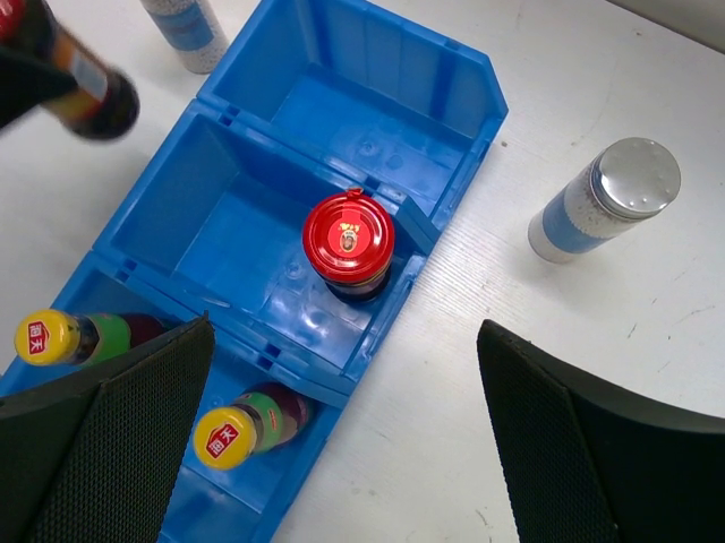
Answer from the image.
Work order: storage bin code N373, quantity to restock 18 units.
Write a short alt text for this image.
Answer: Bottles and a jar sorted into blue bins on a white table, seen from above.
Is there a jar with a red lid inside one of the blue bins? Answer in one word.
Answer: Yes
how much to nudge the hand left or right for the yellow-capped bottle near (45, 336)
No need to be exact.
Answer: 7 inches to the left, roughly.
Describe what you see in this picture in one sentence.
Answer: Blue plastic bins sit on a white surface, holding a red-lidded jar and two yellow-capped bottles, with silver-topped containers standing outside them and dark gripper fingers at the bottom edge.
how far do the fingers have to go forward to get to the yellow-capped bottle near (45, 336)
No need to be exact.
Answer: I'd say 2 inches.
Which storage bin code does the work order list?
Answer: Bin code N373
